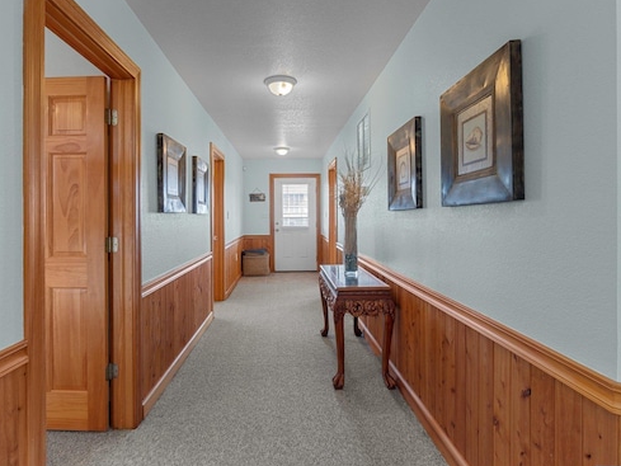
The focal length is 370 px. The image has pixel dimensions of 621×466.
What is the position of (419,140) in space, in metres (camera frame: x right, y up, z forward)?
(0.63, 0.54, 2.23)

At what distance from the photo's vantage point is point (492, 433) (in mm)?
1521

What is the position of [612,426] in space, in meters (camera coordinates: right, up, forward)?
(0.73, -0.47, 0.98)

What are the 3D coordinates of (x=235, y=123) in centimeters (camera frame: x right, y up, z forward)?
(-97, 140, 469)

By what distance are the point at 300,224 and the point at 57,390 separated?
603 centimetres

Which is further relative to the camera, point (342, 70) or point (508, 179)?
point (342, 70)

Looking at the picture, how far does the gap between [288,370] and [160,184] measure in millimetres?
1705

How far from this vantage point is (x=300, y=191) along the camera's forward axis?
25.6 ft

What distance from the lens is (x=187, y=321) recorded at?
10.6 ft

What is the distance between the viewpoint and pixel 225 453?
1.90 meters

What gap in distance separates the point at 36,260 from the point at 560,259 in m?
1.65

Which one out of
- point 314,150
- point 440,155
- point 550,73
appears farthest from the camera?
point 314,150

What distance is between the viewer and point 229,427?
2139mm

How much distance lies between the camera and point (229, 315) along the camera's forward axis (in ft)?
14.9

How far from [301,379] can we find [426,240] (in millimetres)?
1406

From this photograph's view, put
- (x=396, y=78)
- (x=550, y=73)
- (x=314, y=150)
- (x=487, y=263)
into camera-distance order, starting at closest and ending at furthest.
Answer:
(x=550, y=73) < (x=487, y=263) < (x=396, y=78) < (x=314, y=150)

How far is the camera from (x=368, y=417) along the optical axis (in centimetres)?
230

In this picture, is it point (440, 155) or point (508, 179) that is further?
point (440, 155)

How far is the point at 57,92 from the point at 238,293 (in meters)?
4.14

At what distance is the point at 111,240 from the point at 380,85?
2.39 meters

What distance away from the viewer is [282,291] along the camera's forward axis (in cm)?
592

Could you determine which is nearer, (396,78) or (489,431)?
(489,431)

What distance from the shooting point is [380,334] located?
317 centimetres
